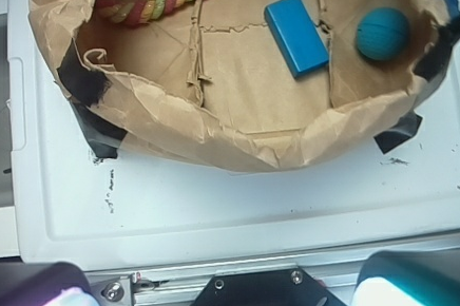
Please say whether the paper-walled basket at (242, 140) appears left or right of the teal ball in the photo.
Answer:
Left
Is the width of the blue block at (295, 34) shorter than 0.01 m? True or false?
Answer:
False
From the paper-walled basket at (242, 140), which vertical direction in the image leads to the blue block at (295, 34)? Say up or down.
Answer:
Up
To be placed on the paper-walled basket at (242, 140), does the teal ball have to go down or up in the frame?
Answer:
Down
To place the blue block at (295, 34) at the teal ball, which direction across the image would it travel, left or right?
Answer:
Right
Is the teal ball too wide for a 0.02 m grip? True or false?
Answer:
True
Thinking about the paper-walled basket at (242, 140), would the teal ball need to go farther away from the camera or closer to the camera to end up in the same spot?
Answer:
Closer
